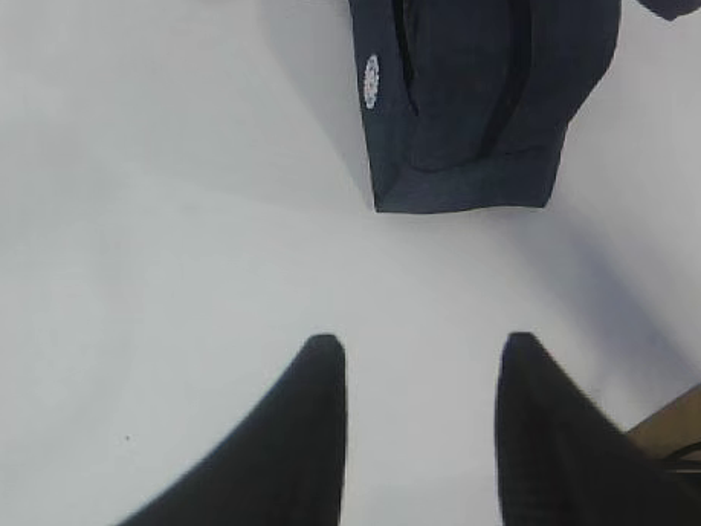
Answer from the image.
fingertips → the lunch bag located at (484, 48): 260 mm.
